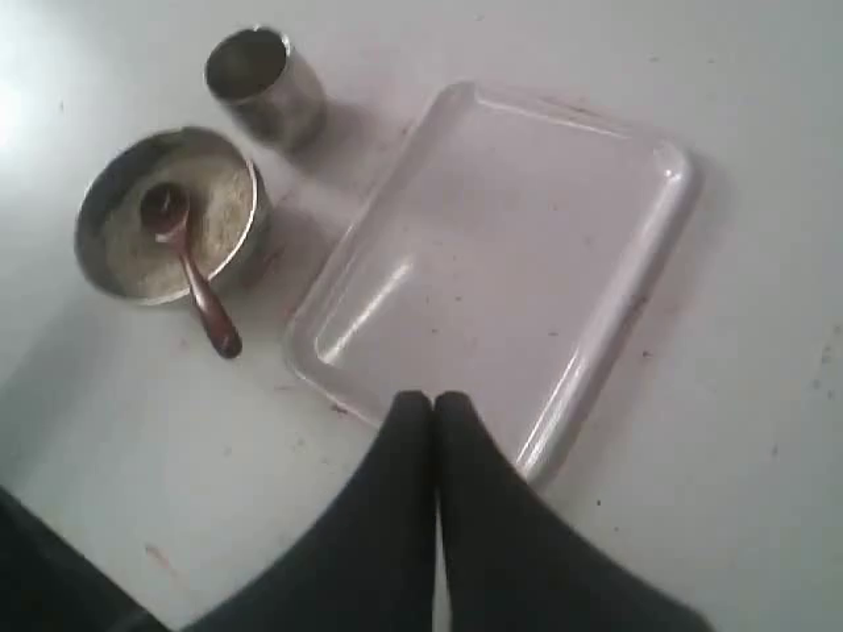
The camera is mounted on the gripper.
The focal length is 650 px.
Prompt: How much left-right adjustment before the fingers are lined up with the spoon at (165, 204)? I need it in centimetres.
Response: Left 18.1 centimetres.

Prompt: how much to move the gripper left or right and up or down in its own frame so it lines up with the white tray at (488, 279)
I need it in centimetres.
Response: Right 5.1 centimetres and down 8.0 centimetres.

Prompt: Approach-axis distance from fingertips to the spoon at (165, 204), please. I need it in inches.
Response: About 14.5 inches.

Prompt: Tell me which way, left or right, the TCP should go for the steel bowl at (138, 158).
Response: Left.

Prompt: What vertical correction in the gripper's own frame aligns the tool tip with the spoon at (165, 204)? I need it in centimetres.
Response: Down 3.8 centimetres.

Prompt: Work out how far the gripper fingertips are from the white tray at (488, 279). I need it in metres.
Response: About 0.332 metres.

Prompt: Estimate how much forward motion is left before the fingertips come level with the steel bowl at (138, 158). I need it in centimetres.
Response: About 39.1 centimetres.

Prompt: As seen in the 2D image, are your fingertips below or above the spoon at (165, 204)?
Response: Below.

